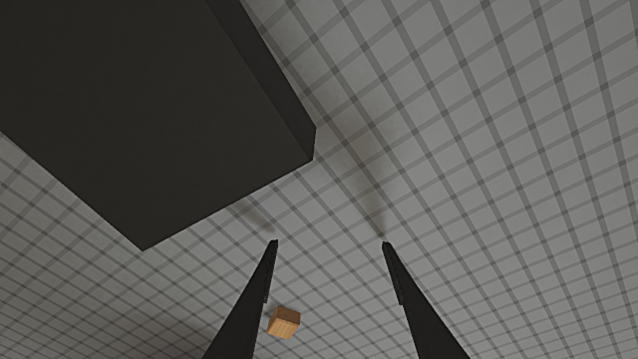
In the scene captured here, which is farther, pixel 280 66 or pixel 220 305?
pixel 220 305

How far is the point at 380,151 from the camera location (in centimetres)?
13.7

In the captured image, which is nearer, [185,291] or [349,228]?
[349,228]

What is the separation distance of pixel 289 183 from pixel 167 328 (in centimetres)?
17.4

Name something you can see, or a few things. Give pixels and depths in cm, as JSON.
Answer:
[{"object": "block", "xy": [283, 322], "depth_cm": 18.8}, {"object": "box", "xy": [149, 107], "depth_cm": 8.6}]

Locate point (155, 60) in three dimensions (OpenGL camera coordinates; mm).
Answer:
(-50, 36, -79)

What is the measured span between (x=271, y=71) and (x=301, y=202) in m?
0.077

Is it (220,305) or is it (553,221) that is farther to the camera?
(220,305)

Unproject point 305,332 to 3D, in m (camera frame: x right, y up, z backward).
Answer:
(-0.011, -0.124, -0.212)

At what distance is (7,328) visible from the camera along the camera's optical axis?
0.218 metres

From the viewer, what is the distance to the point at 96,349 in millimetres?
230

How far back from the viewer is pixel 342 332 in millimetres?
211

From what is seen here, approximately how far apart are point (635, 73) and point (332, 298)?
0.668ft

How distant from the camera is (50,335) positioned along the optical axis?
0.222 m

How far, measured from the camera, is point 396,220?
0.158 m

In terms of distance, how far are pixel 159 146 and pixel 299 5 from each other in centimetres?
7.9

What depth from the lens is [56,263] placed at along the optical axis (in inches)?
7.14

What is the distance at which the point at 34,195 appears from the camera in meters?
0.155
